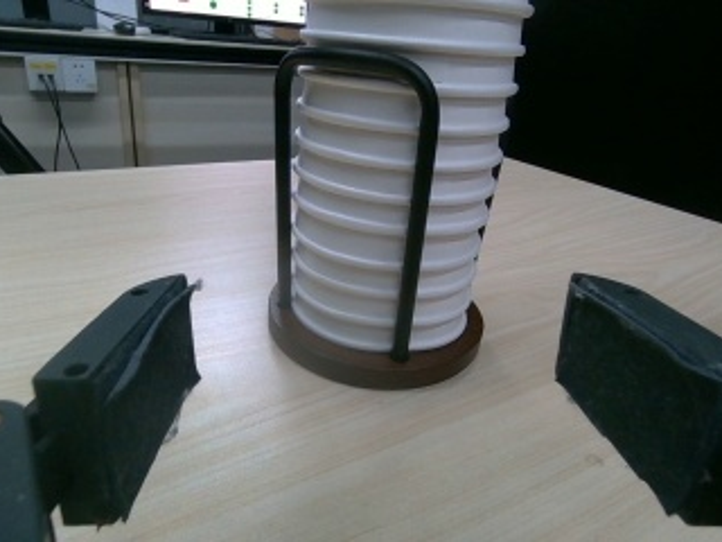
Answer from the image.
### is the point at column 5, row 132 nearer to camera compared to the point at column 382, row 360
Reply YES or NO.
NO

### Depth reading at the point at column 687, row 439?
~7.0 centimeters

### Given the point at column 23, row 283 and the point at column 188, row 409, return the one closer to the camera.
the point at column 188, row 409

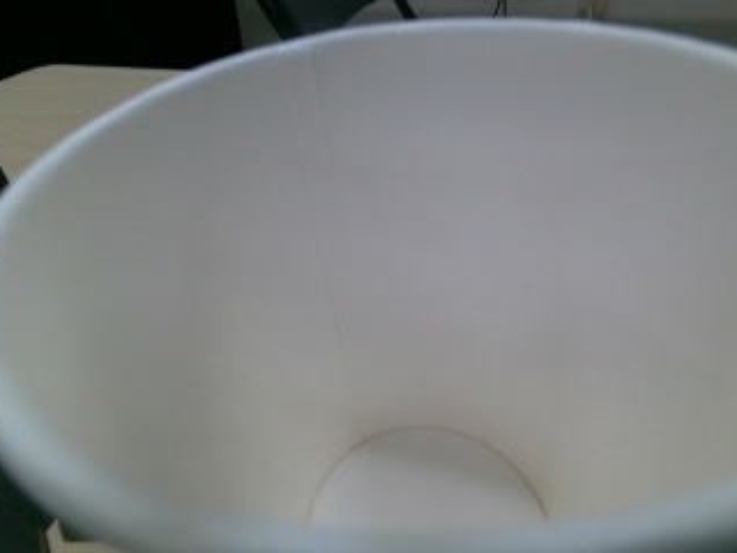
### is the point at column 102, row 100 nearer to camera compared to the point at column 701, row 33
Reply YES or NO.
YES

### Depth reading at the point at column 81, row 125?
~37.7 centimeters

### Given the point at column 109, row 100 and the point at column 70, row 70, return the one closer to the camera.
the point at column 109, row 100

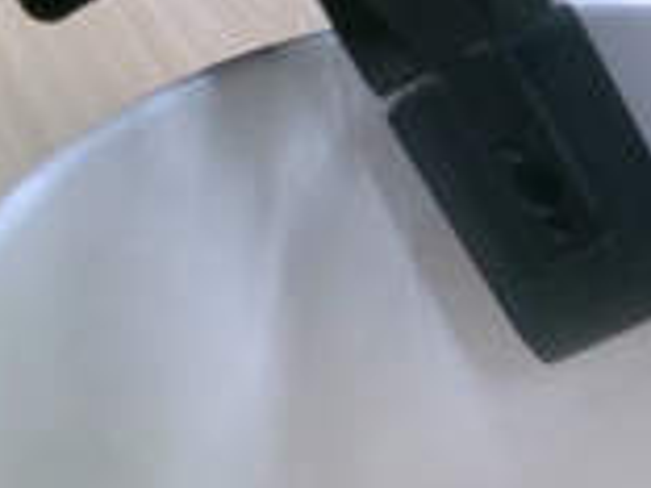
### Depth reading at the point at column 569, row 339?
~9.1 centimeters

